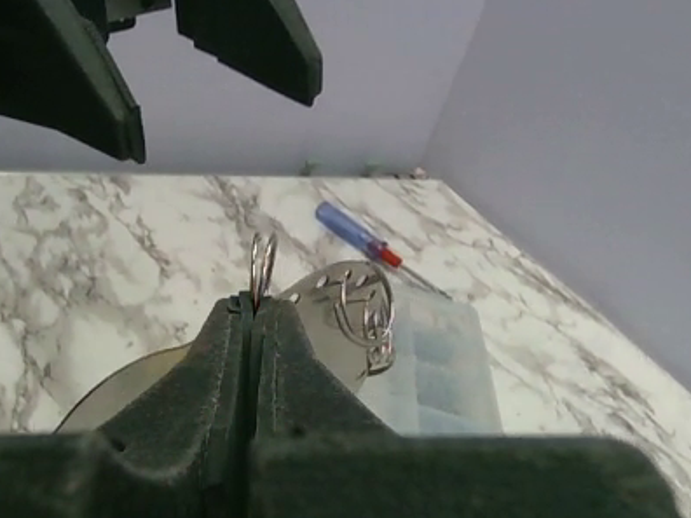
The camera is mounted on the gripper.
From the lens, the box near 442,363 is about 57.2 cm away.
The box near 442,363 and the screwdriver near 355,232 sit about 22.8 cm from each other.
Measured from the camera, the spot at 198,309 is 58.5 cm away.
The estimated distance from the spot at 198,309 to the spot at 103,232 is 12.9 cm.
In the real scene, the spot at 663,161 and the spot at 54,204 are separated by 63.3 cm, point to point.
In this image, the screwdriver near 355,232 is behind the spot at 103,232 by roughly 12.8 cm.
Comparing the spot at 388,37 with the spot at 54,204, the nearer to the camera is the spot at 54,204.
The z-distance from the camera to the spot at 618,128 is 78.9 cm.
